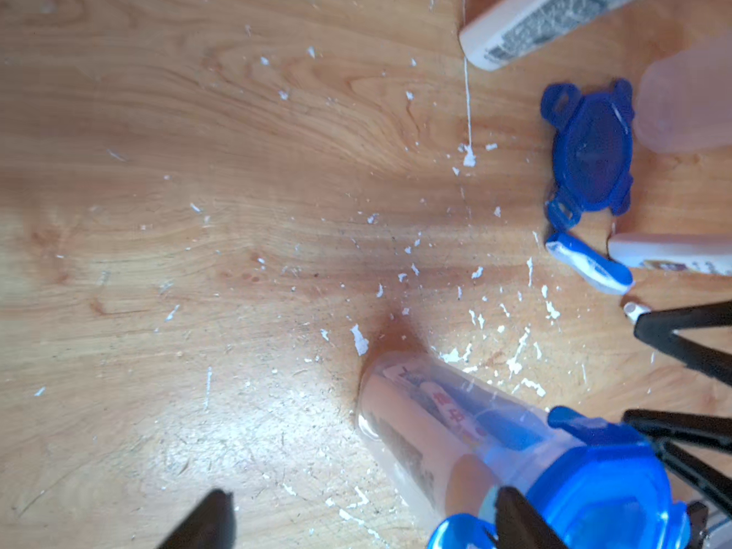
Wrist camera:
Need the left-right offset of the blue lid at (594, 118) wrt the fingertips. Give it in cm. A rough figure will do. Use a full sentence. The lateral offset of the blue lid at (594, 118) from the gripper fingertips is 18 centimeters to the right.
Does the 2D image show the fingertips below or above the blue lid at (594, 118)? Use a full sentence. The fingertips appear below the blue lid at (594, 118) in the 2D image.
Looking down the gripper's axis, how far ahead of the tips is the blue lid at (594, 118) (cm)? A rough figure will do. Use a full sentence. The axial distance from the jaws to the blue lid at (594, 118) is 25 centimeters.
